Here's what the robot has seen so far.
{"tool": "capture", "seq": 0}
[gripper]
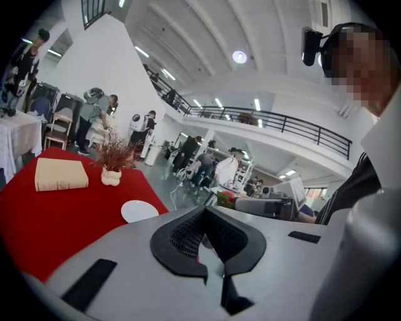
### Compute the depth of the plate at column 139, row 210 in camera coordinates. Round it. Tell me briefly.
Roughly 1 foot.

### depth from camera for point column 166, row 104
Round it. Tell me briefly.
14 feet, roughly.

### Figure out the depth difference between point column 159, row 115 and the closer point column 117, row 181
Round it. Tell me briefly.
I'd say 9 feet.

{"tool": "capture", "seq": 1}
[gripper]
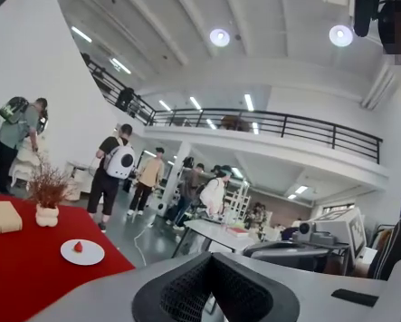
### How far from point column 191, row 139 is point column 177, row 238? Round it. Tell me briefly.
Approximately 9 feet.

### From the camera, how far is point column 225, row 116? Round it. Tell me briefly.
Its depth is about 14 feet.

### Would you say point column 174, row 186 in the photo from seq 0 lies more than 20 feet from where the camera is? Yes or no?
no

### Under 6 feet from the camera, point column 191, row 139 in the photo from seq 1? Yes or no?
no

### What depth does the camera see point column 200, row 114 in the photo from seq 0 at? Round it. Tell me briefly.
About 16 feet.

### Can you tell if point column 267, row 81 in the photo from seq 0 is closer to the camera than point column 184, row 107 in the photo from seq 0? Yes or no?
yes

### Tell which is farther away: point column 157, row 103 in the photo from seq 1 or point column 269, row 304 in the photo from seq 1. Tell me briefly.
Point column 157, row 103 in the photo from seq 1.

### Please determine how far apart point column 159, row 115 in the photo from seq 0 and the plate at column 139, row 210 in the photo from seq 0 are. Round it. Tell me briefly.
Approximately 12 feet.

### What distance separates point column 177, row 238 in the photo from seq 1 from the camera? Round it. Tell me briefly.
It's about 8 feet away.

